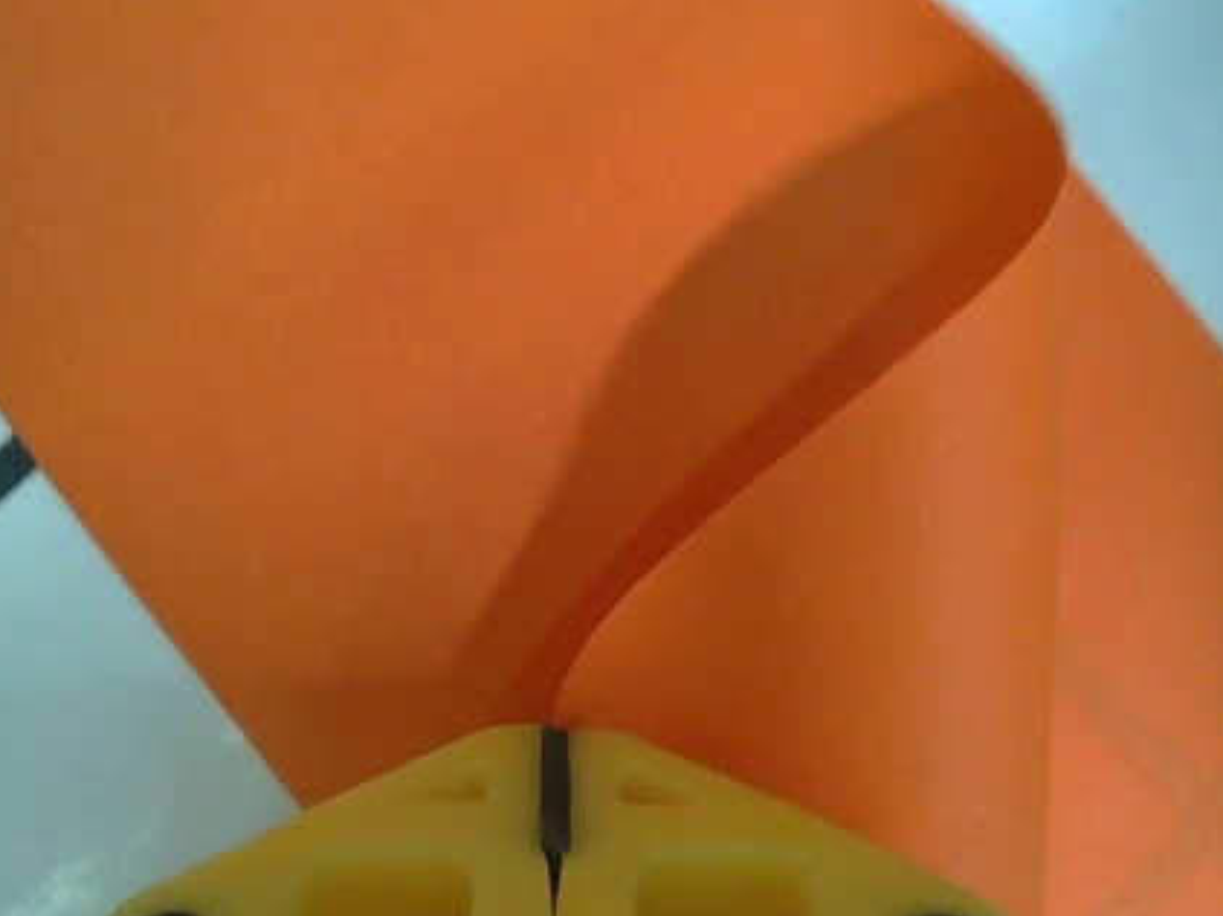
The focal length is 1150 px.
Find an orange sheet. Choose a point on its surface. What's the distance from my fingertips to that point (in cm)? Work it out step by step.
Where the fingertips would meet: at (556, 789), depth ≈ 9.4 cm
Orange sheet: at (497, 247), depth ≈ 10.9 cm
Forward = object depth - fingertip depth = 10.9 - 9.4 = 1.5 cm
Right of the fingertips ≈ -0.5 cm
Down from the fingertips ≈ -4.6 cm
Distance = √(forward² + right² + down²) = √(1.5² + (-0.5)² + (-4.6)²) = 4.9 cm
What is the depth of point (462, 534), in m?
0.106
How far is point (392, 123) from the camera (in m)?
0.109
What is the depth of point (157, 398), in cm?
10.5
